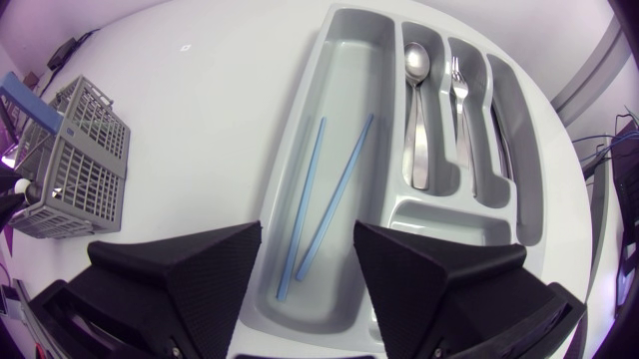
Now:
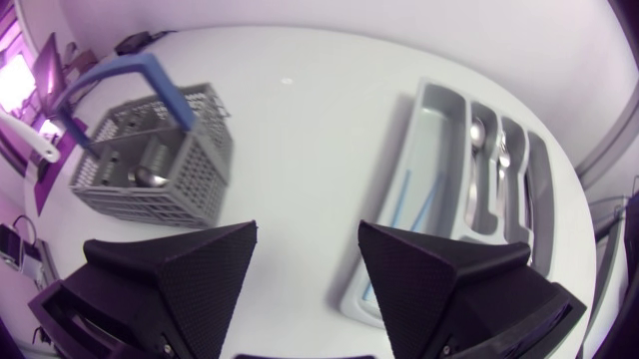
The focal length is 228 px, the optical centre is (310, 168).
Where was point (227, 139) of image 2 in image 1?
[118, 128]
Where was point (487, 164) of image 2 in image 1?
[437, 97]
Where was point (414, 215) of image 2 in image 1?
[337, 176]
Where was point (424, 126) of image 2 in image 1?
[344, 61]
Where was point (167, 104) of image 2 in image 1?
[31, 114]
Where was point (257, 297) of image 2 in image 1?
hidden
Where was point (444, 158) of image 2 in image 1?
[375, 96]
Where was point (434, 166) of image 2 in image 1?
[361, 107]
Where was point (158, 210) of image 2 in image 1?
[58, 224]
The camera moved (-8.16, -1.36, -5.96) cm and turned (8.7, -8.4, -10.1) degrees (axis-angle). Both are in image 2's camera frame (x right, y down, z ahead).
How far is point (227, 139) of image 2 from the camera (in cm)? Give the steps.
Match in image 1: (118, 128)
Lens distortion: too large to triangulate
Depth ≈ 30.1 cm
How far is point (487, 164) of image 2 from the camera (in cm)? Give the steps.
Match in image 1: (437, 97)
Lens distortion: too large to triangulate
Depth ≈ 26.7 cm
